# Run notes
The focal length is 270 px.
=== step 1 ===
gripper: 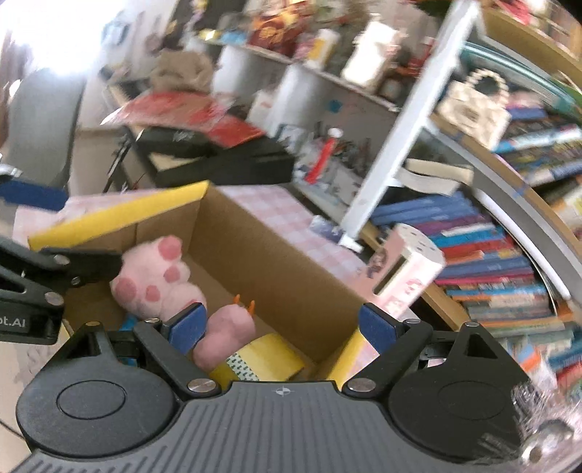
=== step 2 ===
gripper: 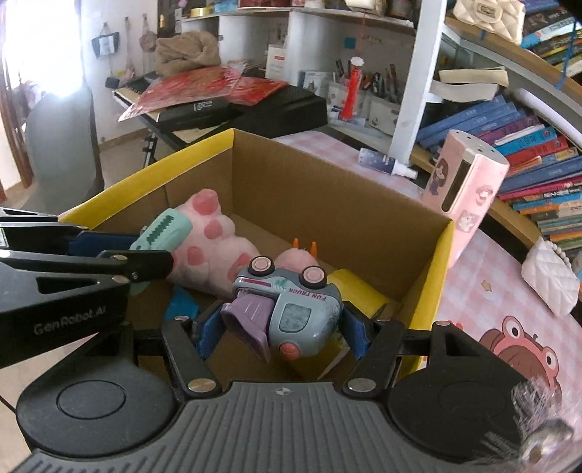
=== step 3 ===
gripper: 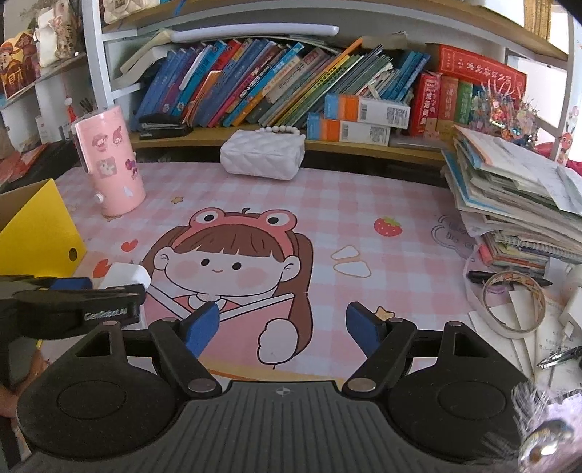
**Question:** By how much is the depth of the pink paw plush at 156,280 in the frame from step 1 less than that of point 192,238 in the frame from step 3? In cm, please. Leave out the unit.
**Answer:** 9.3

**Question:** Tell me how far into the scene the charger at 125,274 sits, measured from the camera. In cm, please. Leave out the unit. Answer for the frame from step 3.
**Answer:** 22.0

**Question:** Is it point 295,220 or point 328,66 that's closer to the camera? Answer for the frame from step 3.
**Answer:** point 295,220

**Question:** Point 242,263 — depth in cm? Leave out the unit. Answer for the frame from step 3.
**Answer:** 28.5

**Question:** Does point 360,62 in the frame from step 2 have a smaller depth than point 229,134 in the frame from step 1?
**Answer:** yes

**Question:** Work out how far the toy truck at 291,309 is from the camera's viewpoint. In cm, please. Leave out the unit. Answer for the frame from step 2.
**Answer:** 11.4

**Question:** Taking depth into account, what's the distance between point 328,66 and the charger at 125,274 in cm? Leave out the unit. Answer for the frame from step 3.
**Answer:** 43.9

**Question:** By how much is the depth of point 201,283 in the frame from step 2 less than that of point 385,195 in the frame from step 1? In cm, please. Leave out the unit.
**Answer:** 36.1

